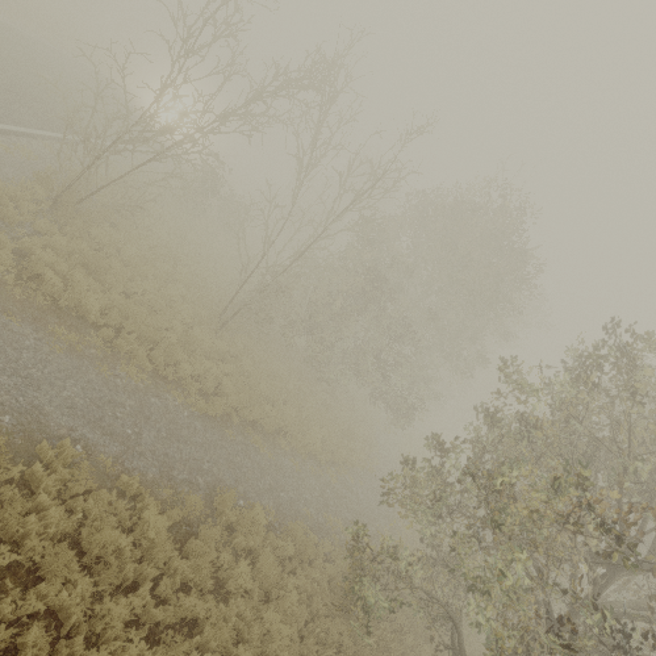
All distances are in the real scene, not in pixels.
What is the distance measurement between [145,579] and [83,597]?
1.21 m

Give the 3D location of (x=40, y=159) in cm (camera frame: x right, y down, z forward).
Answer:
(-987, -579, 1470)

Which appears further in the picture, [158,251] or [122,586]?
[158,251]

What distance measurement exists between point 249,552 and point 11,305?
786 centimetres

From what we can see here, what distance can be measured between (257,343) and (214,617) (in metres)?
12.6

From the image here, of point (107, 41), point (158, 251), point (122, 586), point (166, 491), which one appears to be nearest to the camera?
point (122, 586)

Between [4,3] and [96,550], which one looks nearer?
[96,550]

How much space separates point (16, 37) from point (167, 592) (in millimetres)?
25768

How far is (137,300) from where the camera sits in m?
13.7

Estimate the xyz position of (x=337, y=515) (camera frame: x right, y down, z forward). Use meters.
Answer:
(0.34, 6.81, 15.29)

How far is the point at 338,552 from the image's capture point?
1306cm

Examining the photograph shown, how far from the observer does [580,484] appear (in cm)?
620

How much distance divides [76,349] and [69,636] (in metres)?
6.11

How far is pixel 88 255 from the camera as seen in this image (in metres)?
12.2

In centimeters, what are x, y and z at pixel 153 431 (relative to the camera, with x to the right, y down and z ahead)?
(-427, 253, 1042)

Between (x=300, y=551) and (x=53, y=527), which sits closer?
(x=53, y=527)

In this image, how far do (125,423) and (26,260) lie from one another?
5.01 meters

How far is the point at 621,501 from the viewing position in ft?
27.2

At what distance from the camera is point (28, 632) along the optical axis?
223 inches

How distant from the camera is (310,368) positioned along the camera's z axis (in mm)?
22866

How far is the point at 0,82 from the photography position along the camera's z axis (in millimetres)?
15638

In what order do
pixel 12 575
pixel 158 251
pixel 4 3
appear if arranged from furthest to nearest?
pixel 4 3 > pixel 158 251 > pixel 12 575

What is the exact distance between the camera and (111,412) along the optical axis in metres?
9.74
